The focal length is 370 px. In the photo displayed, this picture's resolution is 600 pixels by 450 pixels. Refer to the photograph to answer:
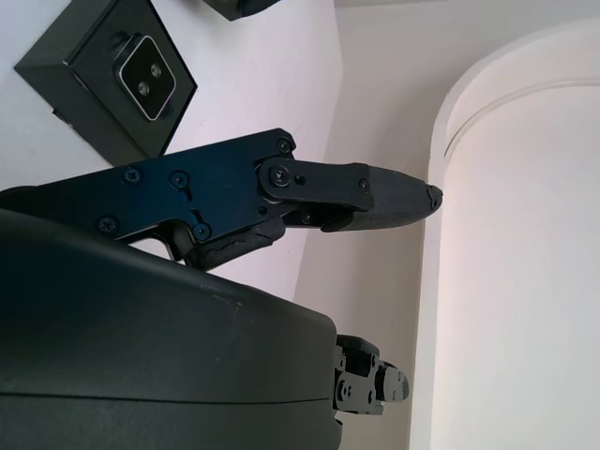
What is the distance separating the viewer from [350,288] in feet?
2.214

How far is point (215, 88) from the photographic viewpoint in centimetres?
37.9

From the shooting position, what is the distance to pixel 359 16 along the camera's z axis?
1.040 m

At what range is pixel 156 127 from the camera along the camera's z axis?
0.806ft

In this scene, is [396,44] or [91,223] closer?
[91,223]

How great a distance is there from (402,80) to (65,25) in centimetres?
83.3

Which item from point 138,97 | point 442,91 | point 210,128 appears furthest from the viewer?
point 442,91

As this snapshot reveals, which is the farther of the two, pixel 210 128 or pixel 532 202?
pixel 532 202

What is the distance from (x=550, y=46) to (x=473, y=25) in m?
0.272

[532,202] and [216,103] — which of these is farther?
[532,202]

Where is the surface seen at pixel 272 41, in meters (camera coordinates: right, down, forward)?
(-0.048, -0.250, 0.497)

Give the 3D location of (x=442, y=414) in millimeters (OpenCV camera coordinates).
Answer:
(202, 282, 546)

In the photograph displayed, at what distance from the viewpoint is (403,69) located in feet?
3.013

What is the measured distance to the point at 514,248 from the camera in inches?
25.02

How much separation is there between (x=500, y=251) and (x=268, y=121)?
45.2cm

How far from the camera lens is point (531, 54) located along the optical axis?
73.9 centimetres

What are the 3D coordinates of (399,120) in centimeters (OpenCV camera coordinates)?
(21.4, -24.5, 85.3)

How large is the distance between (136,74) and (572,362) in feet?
2.155

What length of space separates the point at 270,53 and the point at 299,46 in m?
0.124

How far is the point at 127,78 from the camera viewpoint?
21.7 cm

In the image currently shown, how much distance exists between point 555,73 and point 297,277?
681 millimetres

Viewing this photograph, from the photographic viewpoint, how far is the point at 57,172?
224 millimetres

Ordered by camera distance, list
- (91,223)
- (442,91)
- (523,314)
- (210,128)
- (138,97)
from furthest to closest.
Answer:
(442,91) > (523,314) > (210,128) > (138,97) > (91,223)
